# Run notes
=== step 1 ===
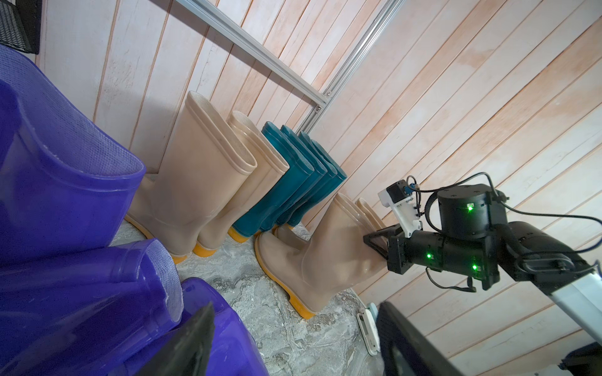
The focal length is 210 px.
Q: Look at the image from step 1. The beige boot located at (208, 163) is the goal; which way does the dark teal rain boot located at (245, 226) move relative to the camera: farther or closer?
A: closer
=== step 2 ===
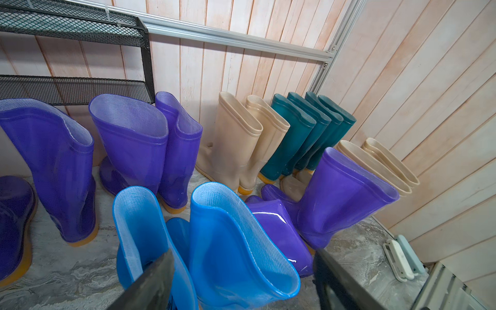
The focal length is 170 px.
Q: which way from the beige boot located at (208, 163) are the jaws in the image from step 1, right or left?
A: right
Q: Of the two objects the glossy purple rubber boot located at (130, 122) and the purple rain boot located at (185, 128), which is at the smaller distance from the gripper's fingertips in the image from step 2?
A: purple rain boot
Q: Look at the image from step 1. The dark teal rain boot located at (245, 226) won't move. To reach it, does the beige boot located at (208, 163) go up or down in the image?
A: down
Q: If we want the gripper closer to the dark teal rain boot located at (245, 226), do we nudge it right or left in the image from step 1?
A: left
